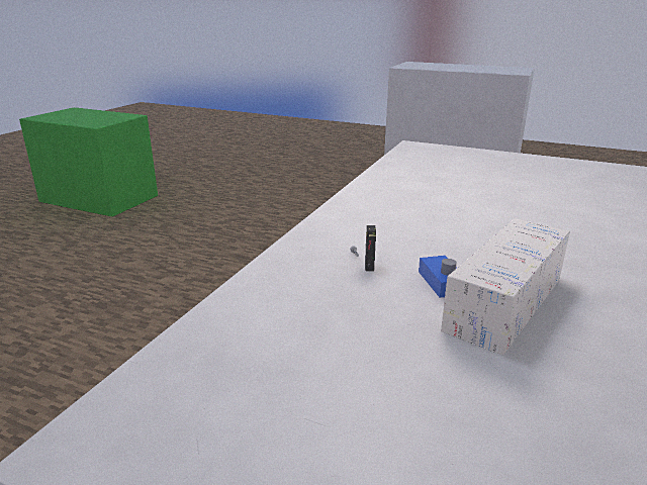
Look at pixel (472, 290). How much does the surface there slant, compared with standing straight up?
~1°

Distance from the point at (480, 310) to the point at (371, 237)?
~184 millimeters

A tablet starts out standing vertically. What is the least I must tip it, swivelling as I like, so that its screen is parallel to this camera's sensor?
~25°

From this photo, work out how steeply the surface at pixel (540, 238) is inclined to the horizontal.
~0°

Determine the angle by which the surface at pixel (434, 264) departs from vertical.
~89°

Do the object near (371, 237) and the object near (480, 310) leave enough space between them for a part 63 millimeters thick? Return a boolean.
true

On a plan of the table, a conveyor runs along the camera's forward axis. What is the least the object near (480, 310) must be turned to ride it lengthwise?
~37°

